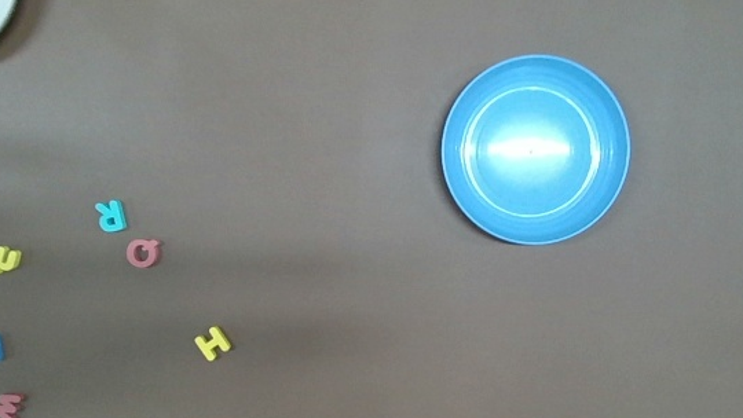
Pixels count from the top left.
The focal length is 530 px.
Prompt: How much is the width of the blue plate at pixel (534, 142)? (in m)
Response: 0.197 m.

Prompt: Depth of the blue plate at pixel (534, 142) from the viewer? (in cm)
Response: 57.1 cm.

